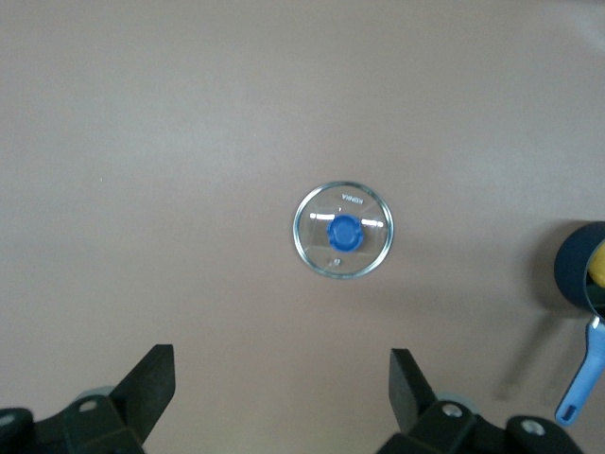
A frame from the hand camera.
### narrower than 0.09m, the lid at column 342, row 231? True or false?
false

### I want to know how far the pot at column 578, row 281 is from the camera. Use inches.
22.3in

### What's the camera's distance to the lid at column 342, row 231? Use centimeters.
58.9cm

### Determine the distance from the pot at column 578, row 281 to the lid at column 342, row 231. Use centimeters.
37.4cm

